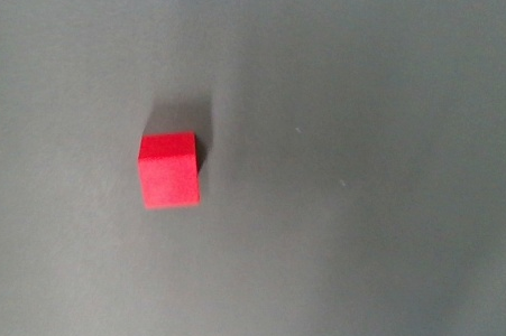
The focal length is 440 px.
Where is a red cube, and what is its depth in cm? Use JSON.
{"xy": [166, 156], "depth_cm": 26.3}
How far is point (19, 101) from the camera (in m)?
0.273
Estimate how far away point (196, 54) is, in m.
0.261
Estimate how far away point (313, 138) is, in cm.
29.7
